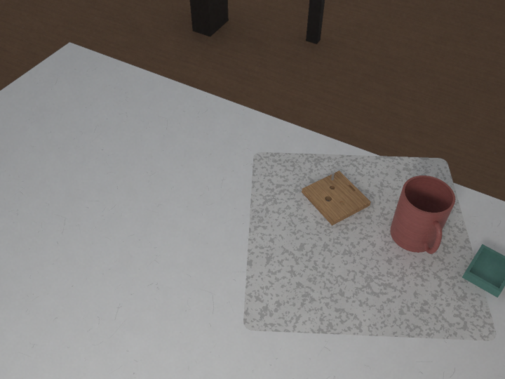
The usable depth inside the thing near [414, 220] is 11.9 cm.
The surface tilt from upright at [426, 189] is 0°.
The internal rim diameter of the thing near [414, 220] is 8.7 cm.
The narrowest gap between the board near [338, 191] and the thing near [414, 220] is 5.9 cm.
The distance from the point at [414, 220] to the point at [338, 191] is 19.6 cm.
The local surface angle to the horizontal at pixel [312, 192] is 1°.
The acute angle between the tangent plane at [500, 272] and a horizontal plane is 0°.
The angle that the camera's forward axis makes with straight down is 42°.
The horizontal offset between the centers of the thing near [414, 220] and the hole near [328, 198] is 18.4 cm.
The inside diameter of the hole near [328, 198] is 1.5 cm.
